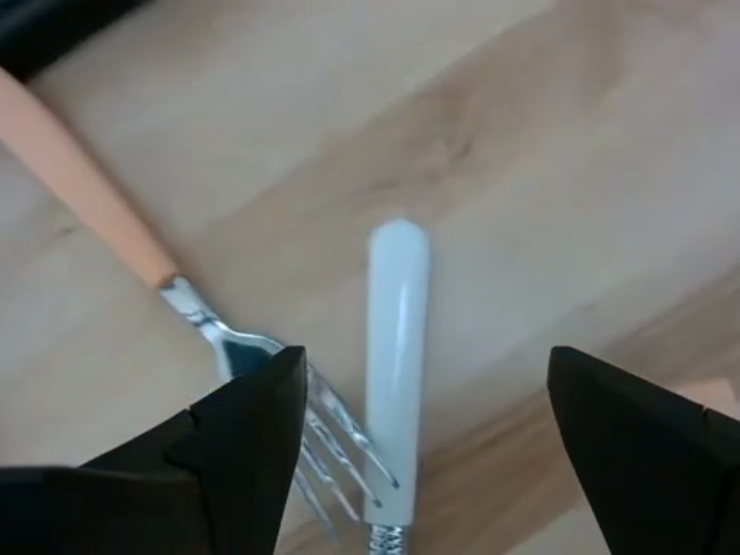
To set a block down between the white-handled fork near (396, 363) and the orange-handled fork near (68, 154) in the image, which side of the orange-handled fork near (68, 154) should it go on, right or left?
Answer:
right
Numbering the items starting from the image's right edge, which gets number 1, the white-handled fork near (396, 363) or the orange-handled fork near (68, 154)?
Answer:
the white-handled fork
